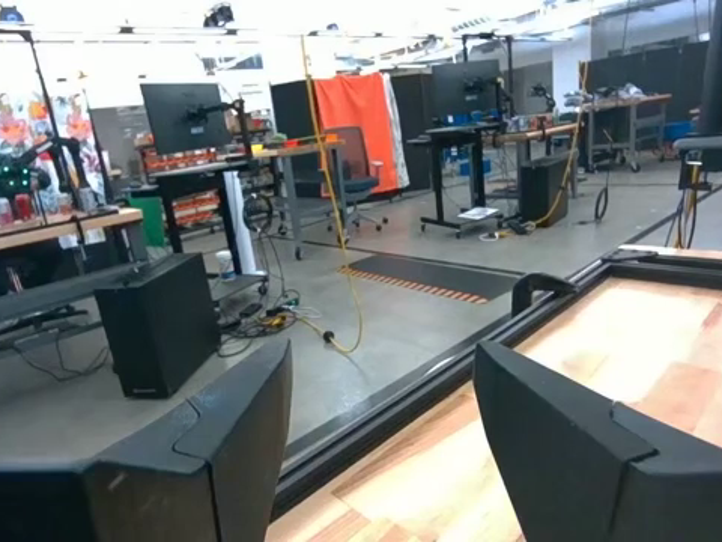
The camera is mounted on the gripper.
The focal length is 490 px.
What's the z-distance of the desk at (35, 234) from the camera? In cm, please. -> 220.3
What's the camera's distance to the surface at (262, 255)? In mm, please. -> 4036
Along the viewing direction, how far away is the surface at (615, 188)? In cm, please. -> 476.7
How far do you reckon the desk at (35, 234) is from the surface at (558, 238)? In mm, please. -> 3280
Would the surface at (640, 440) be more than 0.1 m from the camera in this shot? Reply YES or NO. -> NO
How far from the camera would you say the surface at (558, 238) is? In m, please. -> 3.607
